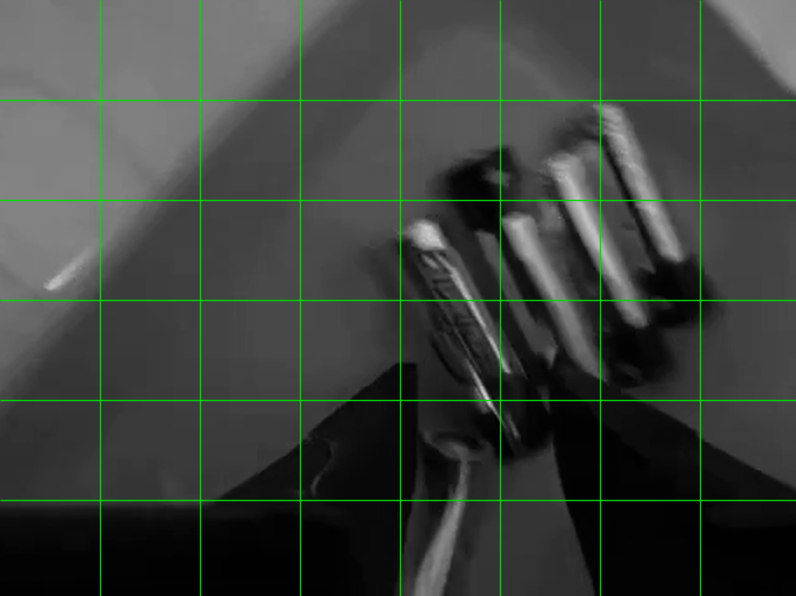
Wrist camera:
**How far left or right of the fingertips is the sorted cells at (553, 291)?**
1.3 centimetres to the right, roughly.

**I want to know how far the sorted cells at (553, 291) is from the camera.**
Roughly 10.6 centimetres.

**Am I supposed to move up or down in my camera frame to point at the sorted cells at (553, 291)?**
Head up to aim at the sorted cells at (553, 291).

